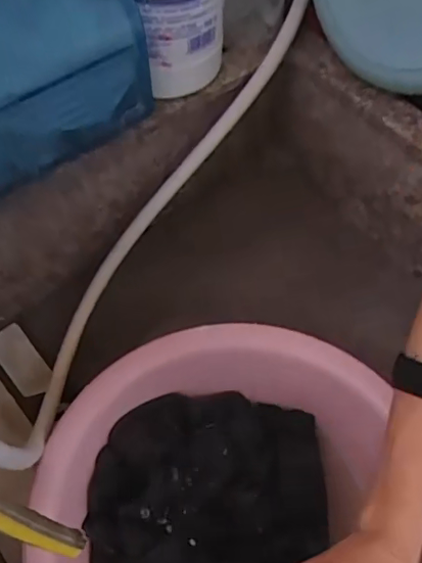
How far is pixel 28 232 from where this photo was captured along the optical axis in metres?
0.57

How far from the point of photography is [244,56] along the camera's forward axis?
2.067ft

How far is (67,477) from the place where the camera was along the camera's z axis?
49.0cm

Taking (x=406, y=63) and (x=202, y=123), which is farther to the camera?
(x=202, y=123)

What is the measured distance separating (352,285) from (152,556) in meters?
0.40

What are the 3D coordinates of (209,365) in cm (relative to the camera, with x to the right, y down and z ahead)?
(-0.1, 8.2, 54.5)

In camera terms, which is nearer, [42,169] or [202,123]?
[42,169]

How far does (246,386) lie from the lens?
0.57 metres

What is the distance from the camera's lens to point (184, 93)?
0.59m

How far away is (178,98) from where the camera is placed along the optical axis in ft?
1.94

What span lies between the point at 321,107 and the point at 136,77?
235mm

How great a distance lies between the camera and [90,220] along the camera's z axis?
63.1cm

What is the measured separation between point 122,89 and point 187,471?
0.35 m

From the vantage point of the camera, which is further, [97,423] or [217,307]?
[217,307]

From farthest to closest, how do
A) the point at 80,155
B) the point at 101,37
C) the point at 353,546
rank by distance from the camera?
the point at 80,155, the point at 101,37, the point at 353,546

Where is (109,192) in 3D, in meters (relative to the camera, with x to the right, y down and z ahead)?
(-0.109, -0.094, 0.623)

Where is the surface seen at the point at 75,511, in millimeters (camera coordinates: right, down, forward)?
(-124, 210, 493)

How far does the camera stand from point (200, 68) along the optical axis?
0.58 meters

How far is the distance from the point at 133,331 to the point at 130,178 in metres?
0.18

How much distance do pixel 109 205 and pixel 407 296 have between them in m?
0.36

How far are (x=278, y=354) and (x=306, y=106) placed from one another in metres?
0.30

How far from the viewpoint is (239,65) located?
622 millimetres

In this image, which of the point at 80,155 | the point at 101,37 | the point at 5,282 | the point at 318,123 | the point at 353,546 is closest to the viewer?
the point at 353,546
